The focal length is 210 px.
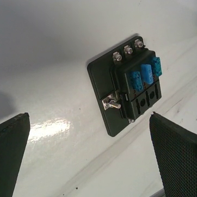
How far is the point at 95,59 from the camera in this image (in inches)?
7.41

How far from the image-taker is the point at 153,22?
22.4 centimetres

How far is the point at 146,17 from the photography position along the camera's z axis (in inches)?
8.45

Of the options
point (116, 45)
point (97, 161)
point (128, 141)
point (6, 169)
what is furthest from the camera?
point (128, 141)

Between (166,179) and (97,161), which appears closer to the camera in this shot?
(166,179)

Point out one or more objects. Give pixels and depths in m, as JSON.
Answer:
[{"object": "fuse box", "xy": [130, 86], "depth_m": 0.200}]

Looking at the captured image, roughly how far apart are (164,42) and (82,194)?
0.191 meters

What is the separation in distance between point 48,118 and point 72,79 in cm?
3.8

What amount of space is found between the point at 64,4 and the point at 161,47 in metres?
0.134

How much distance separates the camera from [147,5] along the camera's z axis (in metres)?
0.211

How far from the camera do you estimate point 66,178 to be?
0.207m

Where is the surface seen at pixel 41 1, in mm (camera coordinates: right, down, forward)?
(-40, -67, 143)

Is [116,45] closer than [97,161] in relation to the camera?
Yes

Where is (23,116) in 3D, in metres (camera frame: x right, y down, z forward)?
(-0.050, 0.012, 0.141)

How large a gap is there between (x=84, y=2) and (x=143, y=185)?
25.4 centimetres

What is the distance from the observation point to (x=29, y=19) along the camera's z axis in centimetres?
14.2

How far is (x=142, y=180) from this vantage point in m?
0.300

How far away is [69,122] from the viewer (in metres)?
0.190
